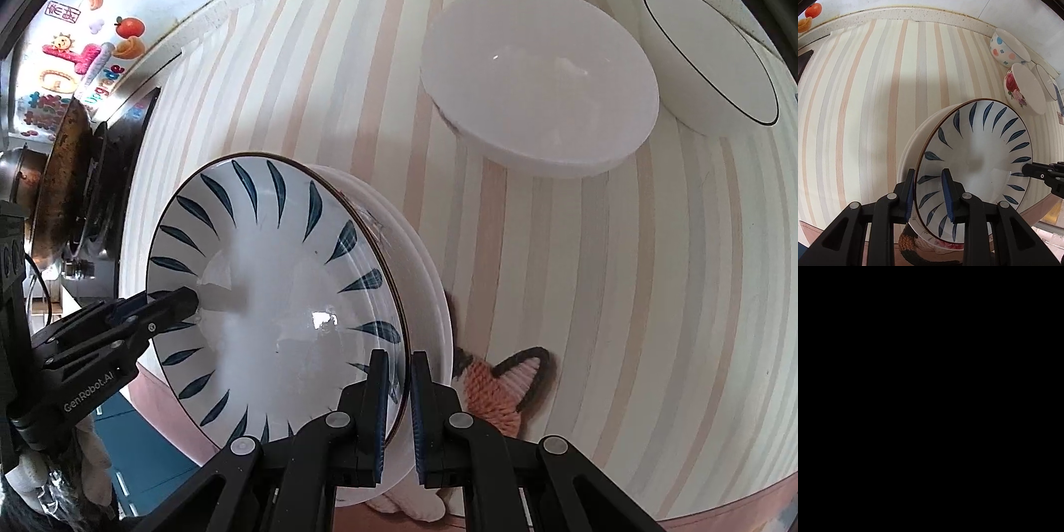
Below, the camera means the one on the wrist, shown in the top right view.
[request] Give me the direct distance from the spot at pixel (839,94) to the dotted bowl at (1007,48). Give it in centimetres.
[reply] 34.3 centimetres
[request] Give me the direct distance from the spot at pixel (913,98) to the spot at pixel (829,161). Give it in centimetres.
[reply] 16.8 centimetres
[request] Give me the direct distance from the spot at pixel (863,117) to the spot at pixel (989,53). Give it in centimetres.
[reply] 32.3 centimetres
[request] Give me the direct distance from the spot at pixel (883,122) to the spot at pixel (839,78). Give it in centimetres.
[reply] 13.3 centimetres
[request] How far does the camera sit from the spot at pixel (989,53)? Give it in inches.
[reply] 10.0 inches
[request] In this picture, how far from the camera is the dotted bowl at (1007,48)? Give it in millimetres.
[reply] 190 millimetres
